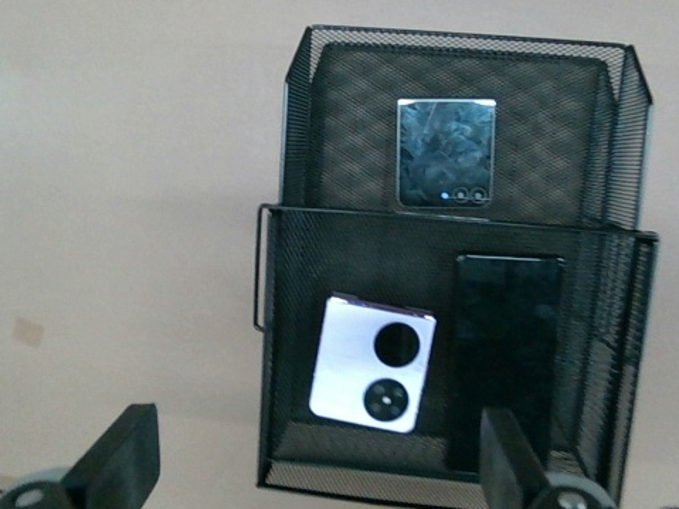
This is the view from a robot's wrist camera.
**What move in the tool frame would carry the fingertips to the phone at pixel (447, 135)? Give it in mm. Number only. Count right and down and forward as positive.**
+78, -93, +263

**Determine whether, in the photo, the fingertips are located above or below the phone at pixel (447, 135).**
below

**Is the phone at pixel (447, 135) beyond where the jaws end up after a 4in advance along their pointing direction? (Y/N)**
Y

